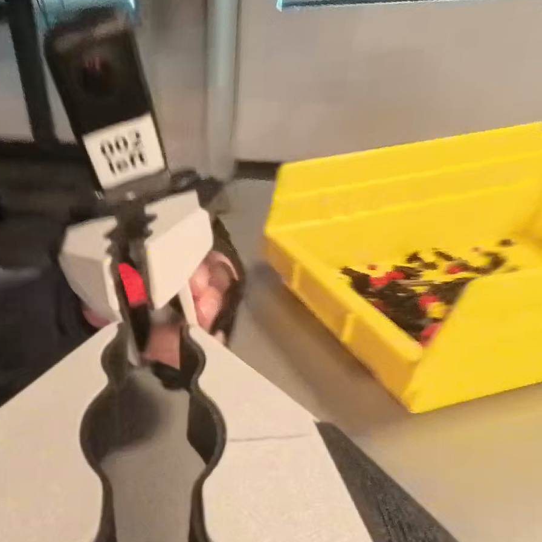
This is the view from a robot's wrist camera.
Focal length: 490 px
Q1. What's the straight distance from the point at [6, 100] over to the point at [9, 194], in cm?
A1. 77.5

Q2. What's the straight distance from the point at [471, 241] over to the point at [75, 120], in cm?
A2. 41.1

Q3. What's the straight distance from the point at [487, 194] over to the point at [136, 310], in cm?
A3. 41.2

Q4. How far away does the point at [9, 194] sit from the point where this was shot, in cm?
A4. 259.0

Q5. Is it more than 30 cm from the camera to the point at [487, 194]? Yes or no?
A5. yes

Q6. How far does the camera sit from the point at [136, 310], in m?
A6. 0.215

